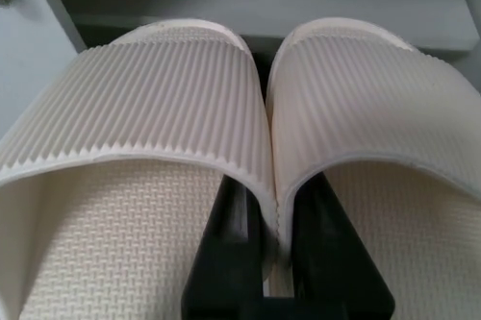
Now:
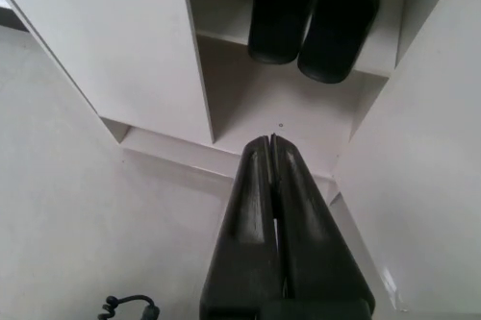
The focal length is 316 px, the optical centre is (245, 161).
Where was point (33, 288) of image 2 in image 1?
out of view
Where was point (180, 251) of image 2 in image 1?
out of view
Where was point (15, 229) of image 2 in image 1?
out of view
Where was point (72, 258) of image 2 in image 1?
out of view
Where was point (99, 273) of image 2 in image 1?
out of view
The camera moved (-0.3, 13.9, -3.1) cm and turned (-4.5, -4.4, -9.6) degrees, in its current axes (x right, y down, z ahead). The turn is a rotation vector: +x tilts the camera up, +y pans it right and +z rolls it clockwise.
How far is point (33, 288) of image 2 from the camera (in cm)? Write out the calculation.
Same point in image 1: out of view, so can't triangulate
Depth by eye ≈ 74.1 cm
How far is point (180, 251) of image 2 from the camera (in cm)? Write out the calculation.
Same point in image 1: out of view, so can't triangulate
Depth by eye ≈ 76.3 cm
